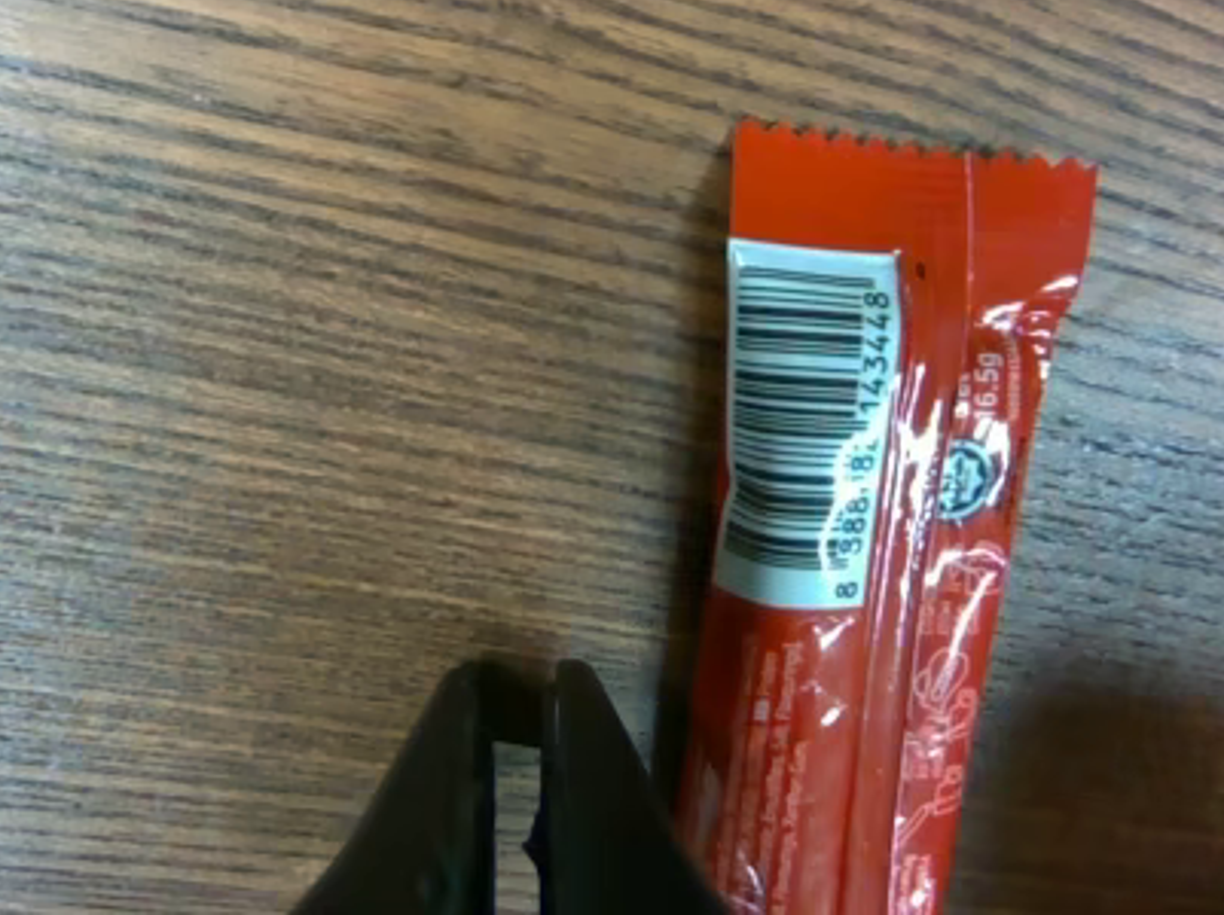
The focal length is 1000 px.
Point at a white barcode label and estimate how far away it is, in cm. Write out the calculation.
Position in the image: (816, 303)
Opposite edges: (801, 605), (818, 251)
Apparent span = sqrt((818 - 801)**2 + (605 - 251)**2) = 354 px
Actual span ~ 3.1 cm
Depth = focal length * actual span / apparent span = 1000 * 3.1 / 354 = 8.8 cm
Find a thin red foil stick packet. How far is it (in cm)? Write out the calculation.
Position in the image: (850, 208)
Opposite edges: (721, 514), (928, 532)
Apparent span = sqrt((928 - 721)**2 + (532 - 514)**2) = 208 px
Actual span ~ 1.8 cm
Depth = focal length * actual span / apparent span = 1000 * 1.8 / 208 = 8.7 cm
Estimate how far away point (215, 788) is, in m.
0.10
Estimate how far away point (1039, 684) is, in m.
0.11
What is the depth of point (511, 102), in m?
0.09
